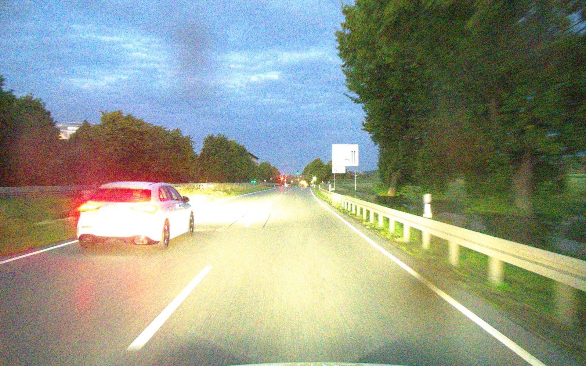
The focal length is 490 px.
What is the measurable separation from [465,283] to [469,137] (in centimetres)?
732

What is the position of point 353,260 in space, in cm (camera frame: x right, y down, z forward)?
(108, 148, 949)

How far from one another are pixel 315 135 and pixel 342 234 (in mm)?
34443

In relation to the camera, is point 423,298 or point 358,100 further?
point 358,100

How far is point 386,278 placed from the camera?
769cm

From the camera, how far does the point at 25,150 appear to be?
3917 centimetres

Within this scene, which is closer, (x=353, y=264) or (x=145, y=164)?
(x=353, y=264)

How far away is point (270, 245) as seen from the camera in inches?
453

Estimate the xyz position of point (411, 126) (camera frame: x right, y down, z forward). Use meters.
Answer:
(6.25, -2.80, 27.03)

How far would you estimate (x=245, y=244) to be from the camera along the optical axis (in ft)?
38.2

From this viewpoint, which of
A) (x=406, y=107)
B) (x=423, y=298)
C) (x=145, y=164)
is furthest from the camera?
(x=145, y=164)

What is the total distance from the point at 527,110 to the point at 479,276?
4942mm

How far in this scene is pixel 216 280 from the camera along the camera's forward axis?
7484 mm

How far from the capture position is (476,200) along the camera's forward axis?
1396 centimetres

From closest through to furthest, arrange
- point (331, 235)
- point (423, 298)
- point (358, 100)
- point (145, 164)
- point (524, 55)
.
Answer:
1. point (423, 298)
2. point (524, 55)
3. point (331, 235)
4. point (358, 100)
5. point (145, 164)

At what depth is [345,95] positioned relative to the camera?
1149 inches

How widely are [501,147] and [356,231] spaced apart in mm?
4699

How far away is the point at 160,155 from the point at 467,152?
187ft

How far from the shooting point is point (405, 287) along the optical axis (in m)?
7.12

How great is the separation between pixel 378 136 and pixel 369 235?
17.8 meters

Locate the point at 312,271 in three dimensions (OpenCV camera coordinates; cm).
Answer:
(25, 149, 837)

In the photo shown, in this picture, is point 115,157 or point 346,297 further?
point 115,157

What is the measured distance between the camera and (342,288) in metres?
6.94
